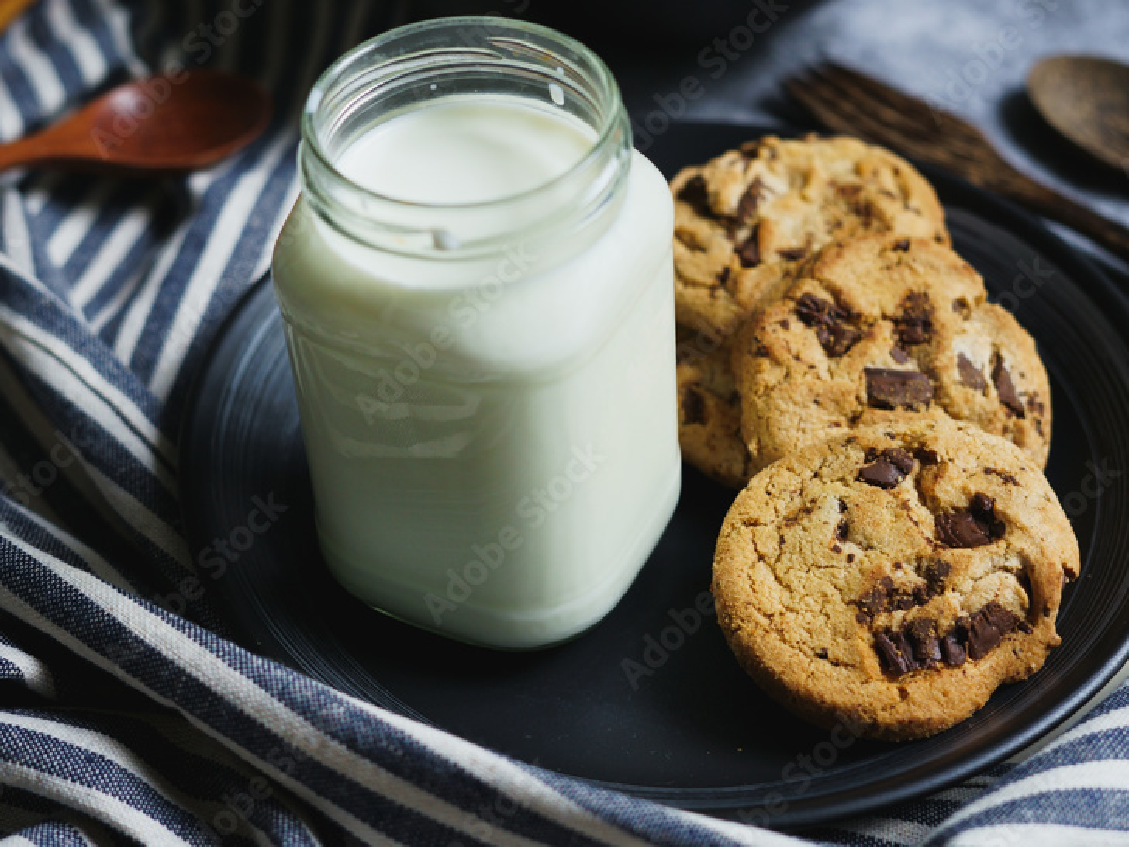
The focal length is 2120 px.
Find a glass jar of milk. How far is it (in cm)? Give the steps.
Position in the image: (481, 329)
Endpoints: (458, 17), (509, 646)
Size in pixels = √((509 − 458)² + (646 − 17)²) = 631 px
Real size ≈ 11.6 cm
Depth = focal length × real size ÷ size in pixels = 2120 × 11.6 ÷ 631 = 39.0 cm
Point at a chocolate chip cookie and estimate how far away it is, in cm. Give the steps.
Position in the image: (894, 576)
Endpoints: (720, 619), (1070, 532)
Size in pixels = √((1070 − 720)² + (619 − 532)²) = 361 px
Real size ≈ 6.9 cm
Depth = focal length × real size ÷ size in pixels = 2120 × 6.9 ÷ 361 = 40.5 cm
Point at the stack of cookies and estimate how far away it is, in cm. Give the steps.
Position in the image: (863, 439)
Endpoints: (779, 141), (942, 728)
Size in pixels = √((942 − 779)² + (728 − 141)²) = 609 px
Real size ≈ 12.3 cm
Depth = focal length × real size ÷ size in pixels = 2120 × 12.3 ÷ 609 = 42.8 cm
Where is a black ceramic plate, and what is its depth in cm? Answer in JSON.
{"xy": [678, 652], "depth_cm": 41.8}
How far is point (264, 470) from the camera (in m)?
0.447
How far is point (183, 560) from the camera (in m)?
0.439
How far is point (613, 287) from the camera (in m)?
0.381
